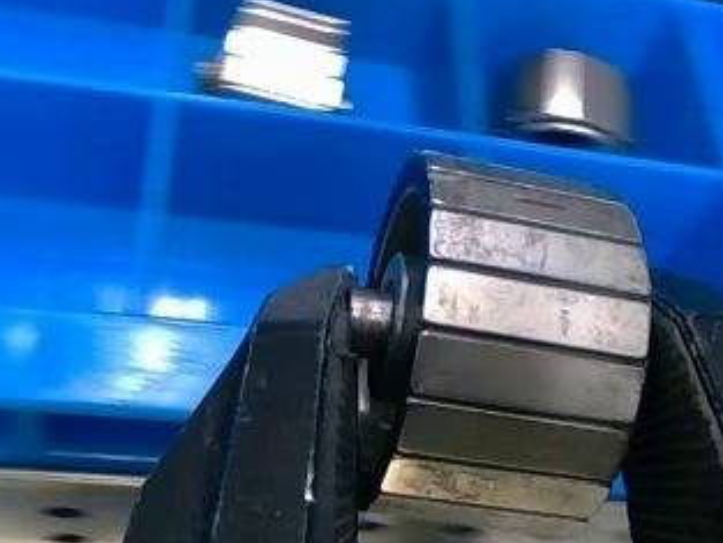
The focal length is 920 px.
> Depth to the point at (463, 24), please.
Estimated at 7.0 inches.
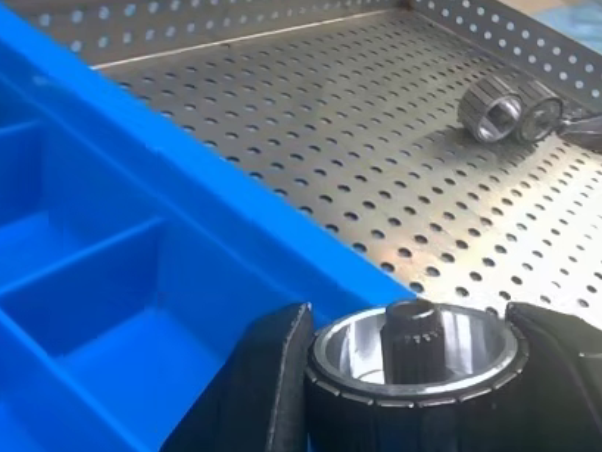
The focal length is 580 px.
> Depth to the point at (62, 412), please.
Estimated at 4.8 inches.
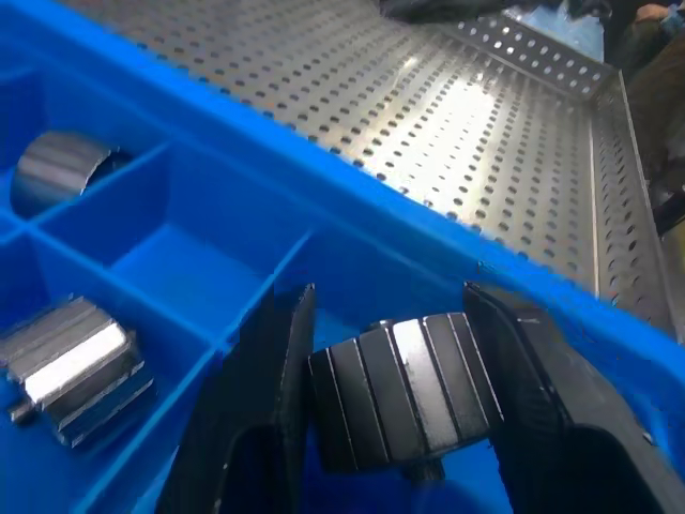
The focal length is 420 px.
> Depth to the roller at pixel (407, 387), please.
Estimated at 3.1 inches.
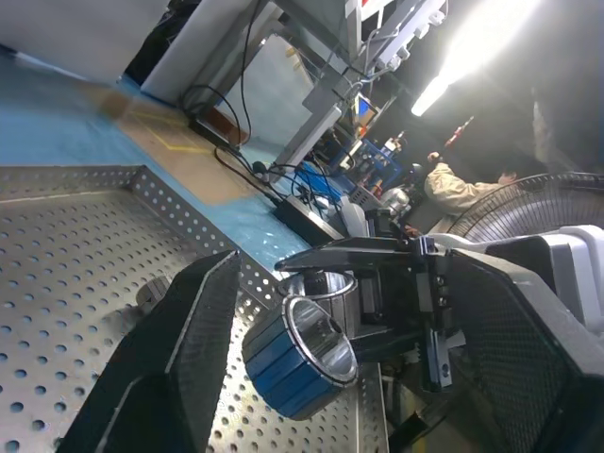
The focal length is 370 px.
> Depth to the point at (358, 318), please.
Estimated at 7.5 inches.
